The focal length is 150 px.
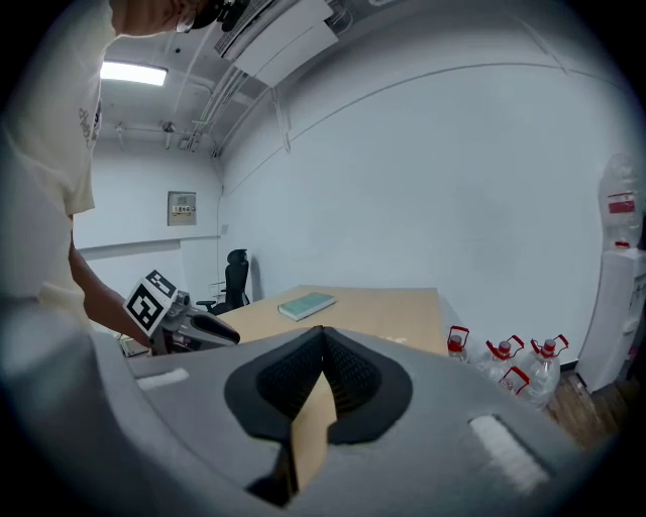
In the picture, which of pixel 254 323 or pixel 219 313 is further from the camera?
pixel 219 313

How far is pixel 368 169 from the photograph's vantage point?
87.1cm

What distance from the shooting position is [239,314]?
0.71 meters

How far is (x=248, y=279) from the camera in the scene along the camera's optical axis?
1940 millimetres

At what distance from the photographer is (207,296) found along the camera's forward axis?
2.04m

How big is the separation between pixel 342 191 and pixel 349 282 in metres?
0.63

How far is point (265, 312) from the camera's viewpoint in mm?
721

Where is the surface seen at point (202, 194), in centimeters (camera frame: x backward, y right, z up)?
(-198.0, -195.1, 98.4)

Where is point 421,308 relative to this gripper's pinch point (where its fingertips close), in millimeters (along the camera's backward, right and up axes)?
(-421, 393, -156)

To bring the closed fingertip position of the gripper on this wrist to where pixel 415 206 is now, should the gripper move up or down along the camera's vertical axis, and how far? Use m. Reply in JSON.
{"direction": "up", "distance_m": 0.324}

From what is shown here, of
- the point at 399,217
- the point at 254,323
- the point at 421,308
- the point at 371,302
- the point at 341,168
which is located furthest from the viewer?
the point at 341,168

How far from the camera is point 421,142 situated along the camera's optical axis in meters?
0.66

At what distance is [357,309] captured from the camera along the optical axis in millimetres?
641

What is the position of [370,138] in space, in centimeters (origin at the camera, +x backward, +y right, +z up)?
(-82.7, 30.5, 75.7)

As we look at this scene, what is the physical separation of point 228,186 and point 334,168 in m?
1.92

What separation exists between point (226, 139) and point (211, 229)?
4.781ft

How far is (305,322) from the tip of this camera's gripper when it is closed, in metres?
0.53

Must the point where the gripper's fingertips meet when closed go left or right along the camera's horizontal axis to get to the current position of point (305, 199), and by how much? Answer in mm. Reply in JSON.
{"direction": "left", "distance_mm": 144}

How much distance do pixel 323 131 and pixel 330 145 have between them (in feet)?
0.55

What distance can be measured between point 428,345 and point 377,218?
0.73m

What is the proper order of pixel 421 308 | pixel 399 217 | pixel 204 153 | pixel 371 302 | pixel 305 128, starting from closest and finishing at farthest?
1. pixel 421 308
2. pixel 371 302
3. pixel 399 217
4. pixel 305 128
5. pixel 204 153

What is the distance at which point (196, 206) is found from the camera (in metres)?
1.92

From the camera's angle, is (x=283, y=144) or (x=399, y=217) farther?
(x=283, y=144)

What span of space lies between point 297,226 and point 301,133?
2.789ft

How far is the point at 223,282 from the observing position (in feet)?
7.38

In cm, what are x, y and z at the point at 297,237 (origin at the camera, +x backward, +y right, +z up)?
(-130.2, -22.9, 15.4)

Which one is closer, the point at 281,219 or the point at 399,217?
the point at 399,217
